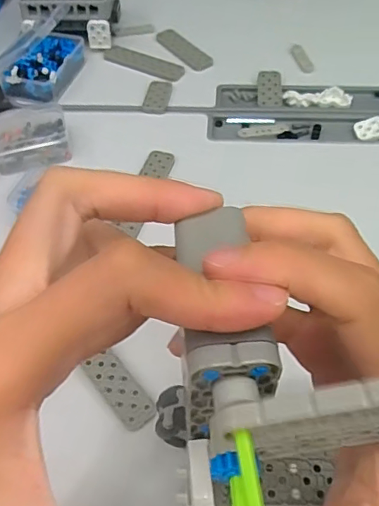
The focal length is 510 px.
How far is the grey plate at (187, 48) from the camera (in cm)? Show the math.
Opposite edges: (159, 32), (208, 68)
Actual size ≈ 7.1 cm
Size in pixels = √((208 - 159)² + (68 - 32)²) = 61 px
Distance = focal length · actual size / size in pixels = 510 · 7.1 / 61 = 59.4 cm
